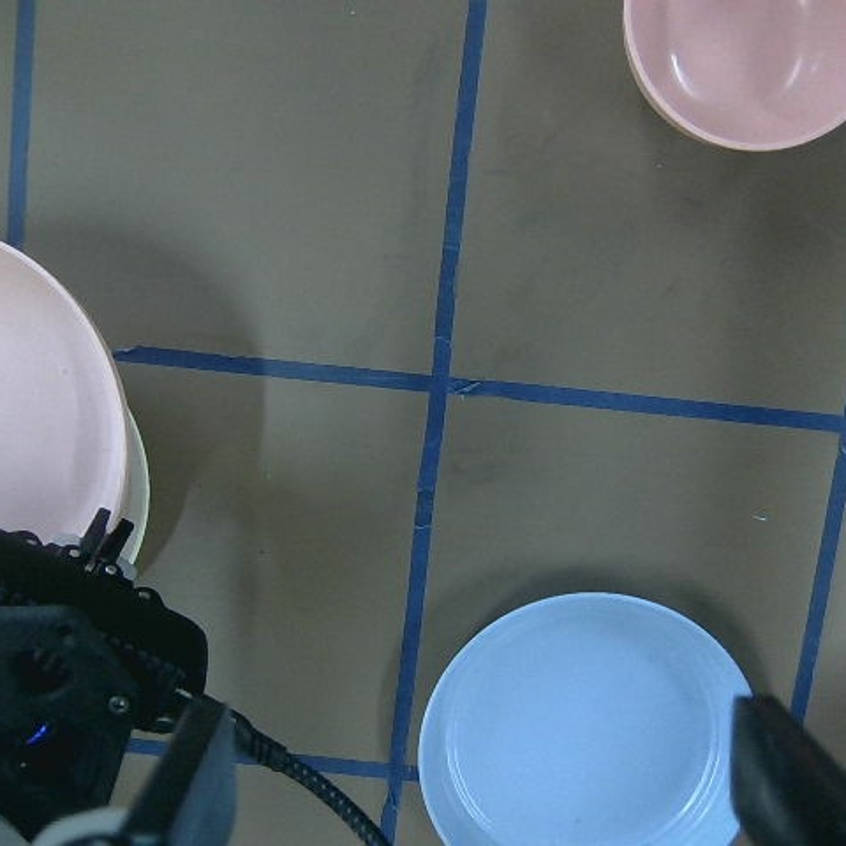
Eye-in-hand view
I need to point straight at the pink plate at (751, 74). How much left/right, how much up/down? Use a full sentence.
Answer:
In its own frame, the gripper should go toward the pink plate at (751, 74) by 166 mm to the right and 212 mm up.
Would a 500 mm advance of the TCP along its approach vector fall short of the pink plate at (751, 74)?
Answer:
no
